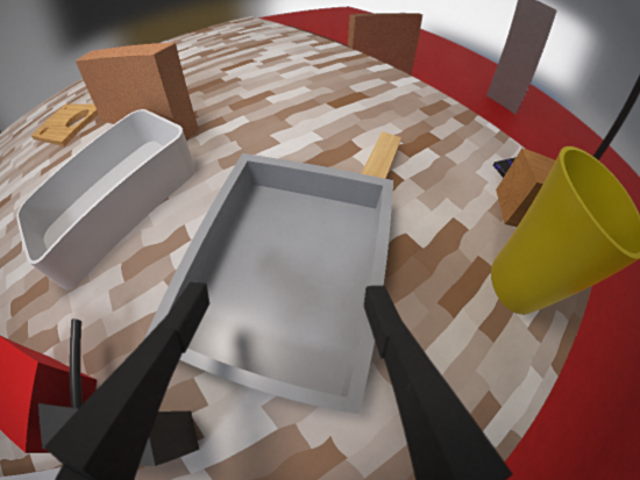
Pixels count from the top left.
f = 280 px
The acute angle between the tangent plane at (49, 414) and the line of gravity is 90°.
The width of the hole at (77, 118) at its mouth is 4.7 cm.
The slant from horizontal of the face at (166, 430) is 90°.
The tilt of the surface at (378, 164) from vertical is 90°.
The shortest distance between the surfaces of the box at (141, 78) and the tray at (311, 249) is 9.6 cm.
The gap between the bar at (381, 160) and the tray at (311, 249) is 1.3 cm.
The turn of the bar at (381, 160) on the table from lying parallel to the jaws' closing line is 63°.
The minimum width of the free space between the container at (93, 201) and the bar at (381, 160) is 14.7 cm.
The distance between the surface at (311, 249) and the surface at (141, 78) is 22.6 cm.
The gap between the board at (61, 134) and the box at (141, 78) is 3.4 cm.
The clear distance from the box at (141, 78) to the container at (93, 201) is 0.7 cm.
